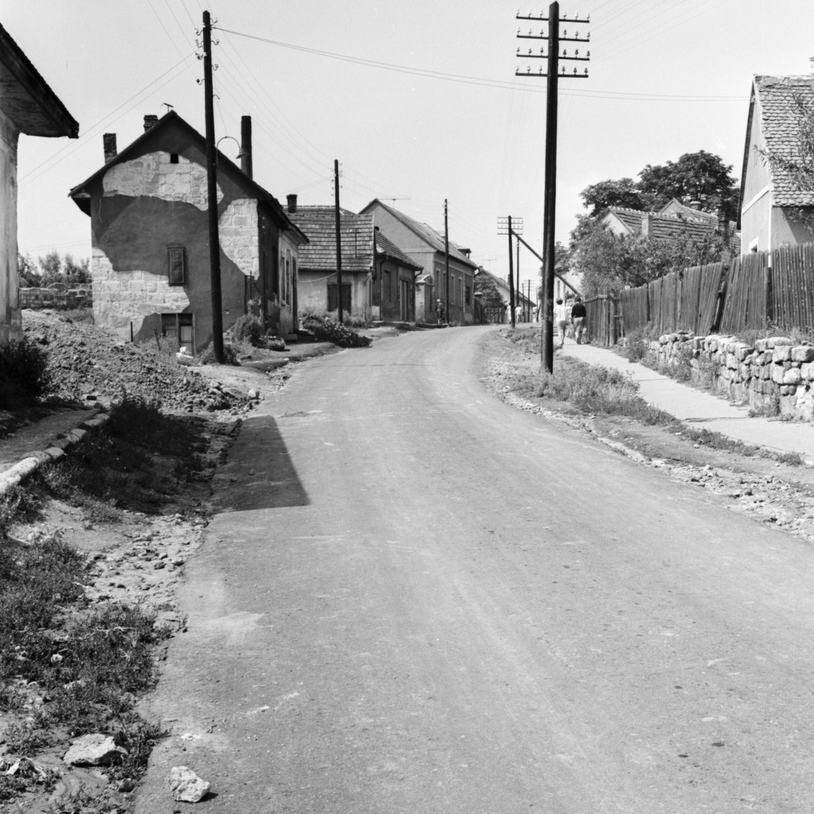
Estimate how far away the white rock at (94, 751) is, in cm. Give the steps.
Endpoints: (64, 753), (125, 753)
True span ≈ 24.5 cm
Span in the image = 125 - 64 = 61 px
Focal length ≈ 1020 px
Distance = focal length × true span / span in the image = 1020 × 24.5 / 61 = 409.7 cm
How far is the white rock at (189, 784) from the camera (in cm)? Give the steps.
Endpoints: (168, 784), (210, 784)
True span ≈ 15.7 cm
Span in the image = 210 - 168 = 42 px
Distance = focal length × true span / span in the image = 1020 × 15.7 / 42 = 381.3 cm
